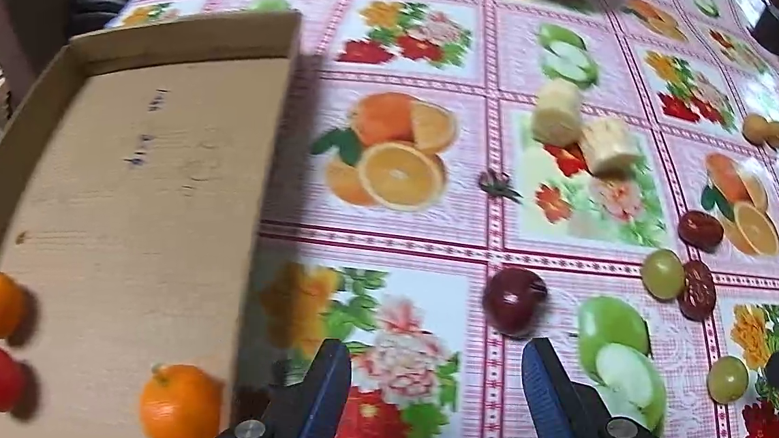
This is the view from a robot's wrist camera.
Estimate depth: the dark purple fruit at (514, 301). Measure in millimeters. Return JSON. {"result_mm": 168}
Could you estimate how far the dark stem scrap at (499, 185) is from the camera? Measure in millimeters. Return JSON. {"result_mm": 222}
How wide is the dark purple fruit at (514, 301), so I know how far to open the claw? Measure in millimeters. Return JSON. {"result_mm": 26}
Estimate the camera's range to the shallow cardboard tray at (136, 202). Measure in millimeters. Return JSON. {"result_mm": 186}
